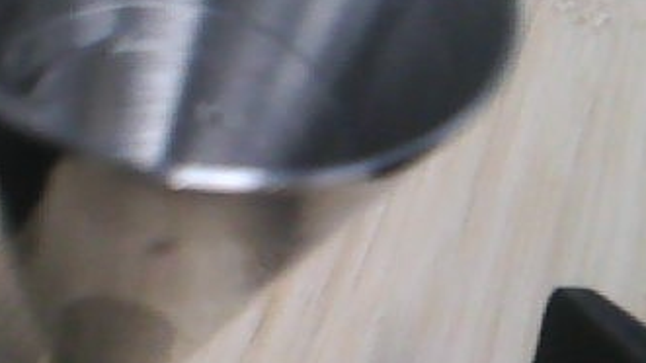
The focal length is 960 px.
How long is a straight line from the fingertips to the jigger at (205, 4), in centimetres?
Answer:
Around 4.6 centimetres
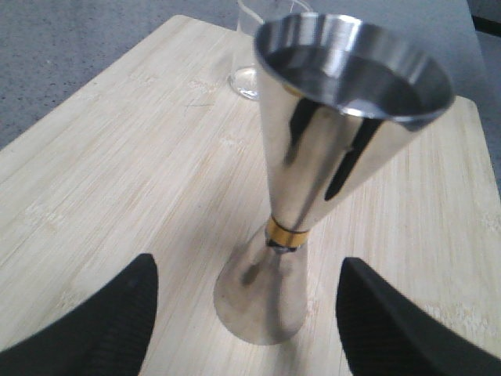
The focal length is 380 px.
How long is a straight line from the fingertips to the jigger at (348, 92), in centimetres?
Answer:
Around 6.2 centimetres
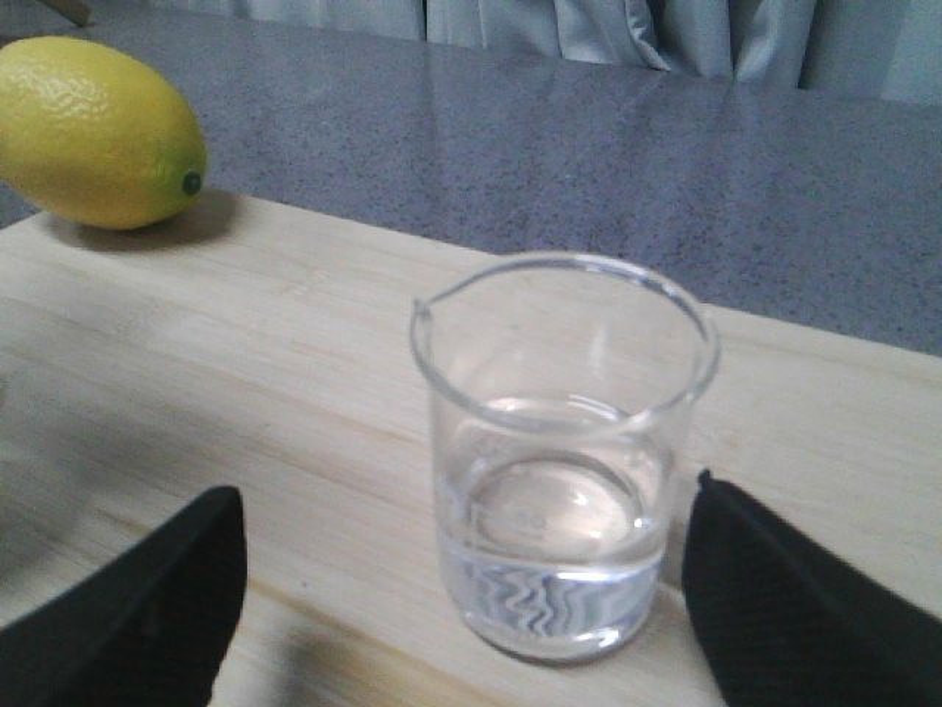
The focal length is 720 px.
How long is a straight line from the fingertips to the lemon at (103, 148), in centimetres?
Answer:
Around 19.9 centimetres
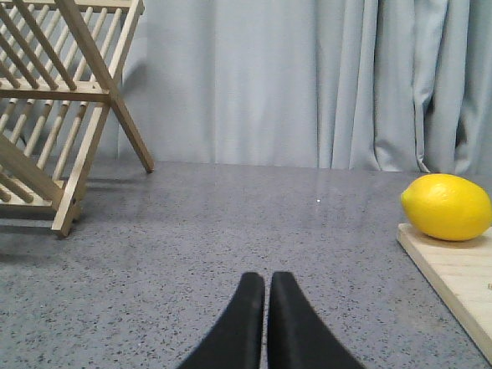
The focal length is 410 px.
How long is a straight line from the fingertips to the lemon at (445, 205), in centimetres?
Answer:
Around 29.7 centimetres
